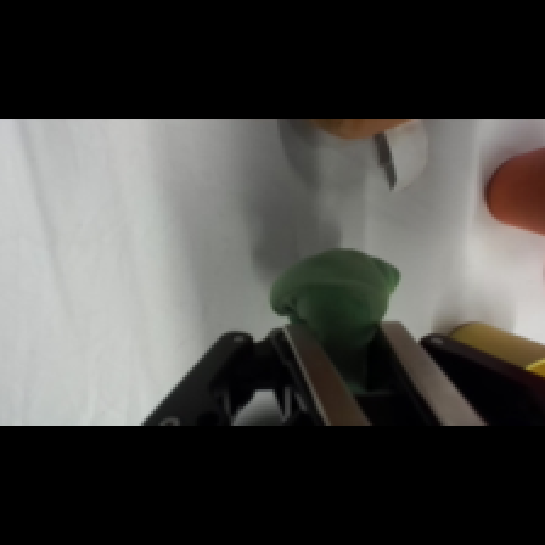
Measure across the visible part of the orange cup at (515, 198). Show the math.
True size ≈ 5.3 cm
Edge pixels: (515, 156), (515, 225)
Size in pixels = 225 - 156 = 69 px
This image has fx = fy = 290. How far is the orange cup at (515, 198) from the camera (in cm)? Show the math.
Distance = focal length × true size / size in pixels = 290 × 5.3 / 69 = 22.3 cm
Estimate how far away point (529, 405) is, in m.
0.085
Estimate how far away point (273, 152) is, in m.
0.230
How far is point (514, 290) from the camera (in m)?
0.269
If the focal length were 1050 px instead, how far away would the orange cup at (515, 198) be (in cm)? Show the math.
Distance = focal length × true size / size in pixels = 1050 × 5.3 / 69 = 80.7 cm
